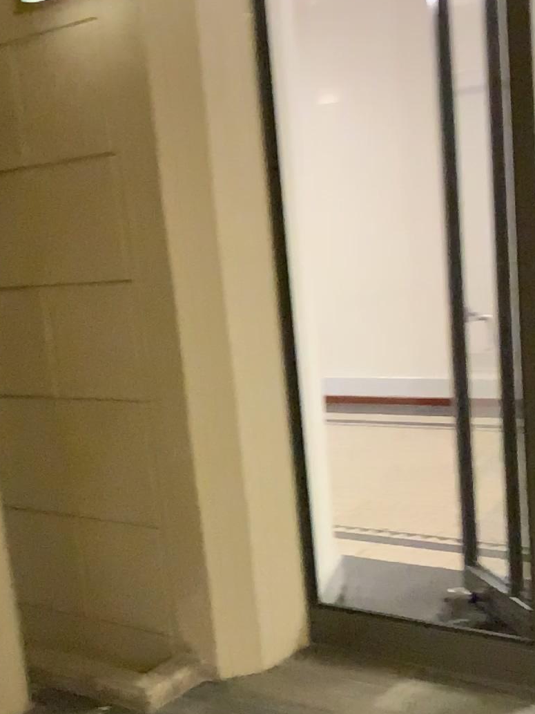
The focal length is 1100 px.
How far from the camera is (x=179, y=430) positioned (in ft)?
11.3

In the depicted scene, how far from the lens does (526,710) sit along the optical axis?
10.2ft

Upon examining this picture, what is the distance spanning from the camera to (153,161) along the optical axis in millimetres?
3320

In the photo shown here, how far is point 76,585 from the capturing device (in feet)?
12.7

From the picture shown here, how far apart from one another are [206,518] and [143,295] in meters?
0.72

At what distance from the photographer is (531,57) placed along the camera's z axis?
3.05m

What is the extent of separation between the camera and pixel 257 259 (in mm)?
3559

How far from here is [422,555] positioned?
4.69m

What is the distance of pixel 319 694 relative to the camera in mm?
3338

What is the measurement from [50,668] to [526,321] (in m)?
2.01

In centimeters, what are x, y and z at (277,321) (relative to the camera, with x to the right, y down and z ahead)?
(3, -11, 368)

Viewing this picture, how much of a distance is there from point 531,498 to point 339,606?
2.79 feet

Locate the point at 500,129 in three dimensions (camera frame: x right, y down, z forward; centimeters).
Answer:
(64, -62, 315)

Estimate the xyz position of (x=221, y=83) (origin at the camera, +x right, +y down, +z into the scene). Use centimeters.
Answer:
(-14, -82, 342)

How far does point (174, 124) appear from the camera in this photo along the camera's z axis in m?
3.33
